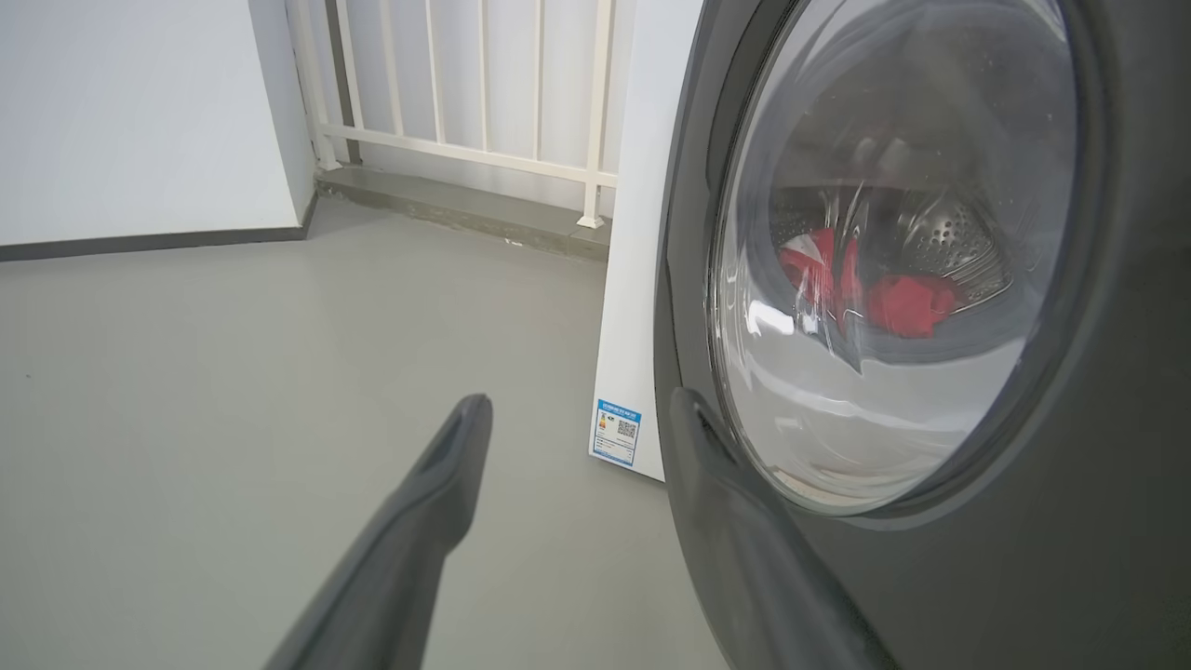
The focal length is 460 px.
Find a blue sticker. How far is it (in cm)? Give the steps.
Location: (619, 432)
Edge pixels: (592, 430), (637, 437)
Size in the image = sqrt((637 - 592)**2 + (437 - 430)**2) = 46 px
Real size ~ 6.2 cm
Depth = focal length * real size / size in the image = 460 * 6.2 / 46 = 62.0 cm
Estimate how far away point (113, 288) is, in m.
0.951
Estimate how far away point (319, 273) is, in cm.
109.2
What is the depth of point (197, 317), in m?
0.889
